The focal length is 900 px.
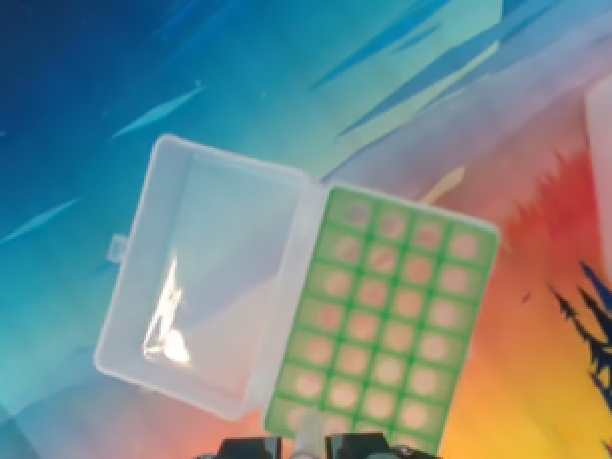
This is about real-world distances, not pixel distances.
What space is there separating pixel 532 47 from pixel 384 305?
22.2cm

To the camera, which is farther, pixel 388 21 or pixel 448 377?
pixel 388 21

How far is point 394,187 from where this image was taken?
56.6cm

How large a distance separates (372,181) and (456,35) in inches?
4.14

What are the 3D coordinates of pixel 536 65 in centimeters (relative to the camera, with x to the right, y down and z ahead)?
(14.4, -10.2, 56.1)

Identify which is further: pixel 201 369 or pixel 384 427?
pixel 201 369

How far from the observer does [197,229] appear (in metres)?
0.57

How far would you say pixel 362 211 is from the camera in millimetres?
433

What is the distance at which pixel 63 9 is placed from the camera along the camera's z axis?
56.9cm

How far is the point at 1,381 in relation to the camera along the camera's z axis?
575mm

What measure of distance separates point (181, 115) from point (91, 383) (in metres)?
0.18

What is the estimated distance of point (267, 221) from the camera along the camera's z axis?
0.57m

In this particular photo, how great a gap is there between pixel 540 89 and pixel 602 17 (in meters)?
0.06

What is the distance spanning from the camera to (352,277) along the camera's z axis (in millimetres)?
434

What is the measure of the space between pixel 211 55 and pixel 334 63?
3.04 inches

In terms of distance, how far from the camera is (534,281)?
0.56 metres

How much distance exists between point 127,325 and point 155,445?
0.338ft

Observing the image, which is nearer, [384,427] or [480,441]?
[384,427]

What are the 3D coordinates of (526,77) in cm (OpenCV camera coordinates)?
(13.7, -9.5, 56.2)

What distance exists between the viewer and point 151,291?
0.56 meters

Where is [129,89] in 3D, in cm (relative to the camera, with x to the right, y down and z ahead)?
(-11.1, -8.8, 56.9)
